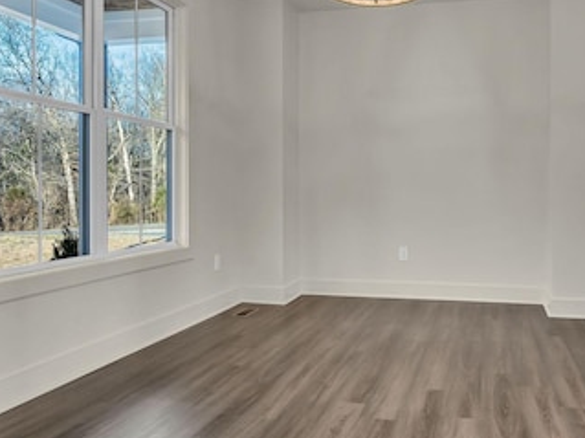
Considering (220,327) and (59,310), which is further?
(220,327)

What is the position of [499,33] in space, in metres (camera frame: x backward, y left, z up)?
(-4.57, -1.86, 1.66)

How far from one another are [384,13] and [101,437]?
406cm

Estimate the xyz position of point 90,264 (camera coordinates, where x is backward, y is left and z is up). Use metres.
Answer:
(-3.36, 1.12, -0.25)

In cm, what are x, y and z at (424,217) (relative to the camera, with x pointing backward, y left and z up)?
(-491, -123, 2)

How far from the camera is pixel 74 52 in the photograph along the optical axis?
3286mm

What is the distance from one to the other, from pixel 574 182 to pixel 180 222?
3116 millimetres

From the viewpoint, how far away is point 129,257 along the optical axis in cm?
368

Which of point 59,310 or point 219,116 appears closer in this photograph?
point 59,310

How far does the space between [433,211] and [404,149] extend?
64 centimetres

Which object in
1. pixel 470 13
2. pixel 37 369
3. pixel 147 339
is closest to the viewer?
pixel 37 369

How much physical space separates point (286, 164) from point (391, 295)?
155 cm

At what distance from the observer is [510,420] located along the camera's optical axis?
2371mm

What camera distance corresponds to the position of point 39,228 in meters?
3.11

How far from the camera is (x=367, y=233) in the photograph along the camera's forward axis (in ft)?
16.7

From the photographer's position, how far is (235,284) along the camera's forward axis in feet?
16.5

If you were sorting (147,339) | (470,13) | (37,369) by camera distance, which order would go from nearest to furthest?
(37,369) < (147,339) < (470,13)

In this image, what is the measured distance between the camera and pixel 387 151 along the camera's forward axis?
499cm

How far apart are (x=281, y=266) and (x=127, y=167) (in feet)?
5.63

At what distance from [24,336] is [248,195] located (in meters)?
2.46

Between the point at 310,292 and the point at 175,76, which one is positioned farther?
the point at 310,292

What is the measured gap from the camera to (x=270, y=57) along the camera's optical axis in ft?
16.1

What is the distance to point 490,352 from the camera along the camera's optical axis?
3350mm
